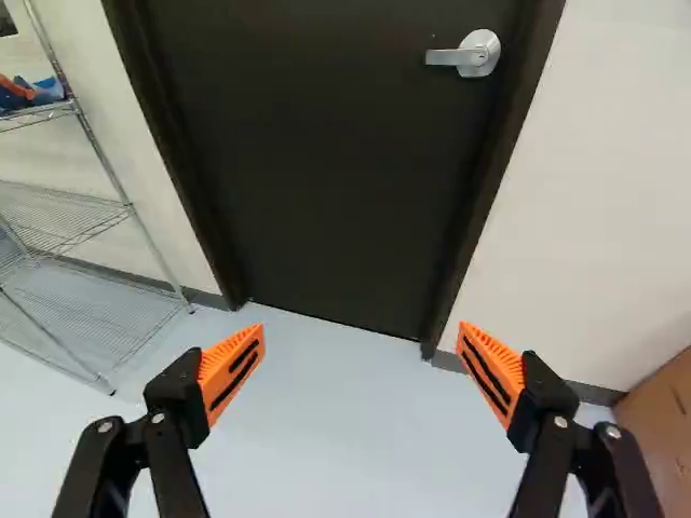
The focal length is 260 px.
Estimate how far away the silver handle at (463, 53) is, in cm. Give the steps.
Physical size ≈ 14.5 cm
Edge pixels: (425, 53), (500, 53)
Size in pixels = 500 - 425 = 75 px
Distance from the camera = focal length * physical size / size in pixels = 260 * 14.5 / 75 = 50.3 cm
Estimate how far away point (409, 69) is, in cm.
56.3
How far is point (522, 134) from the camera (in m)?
0.518
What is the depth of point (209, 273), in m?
1.143
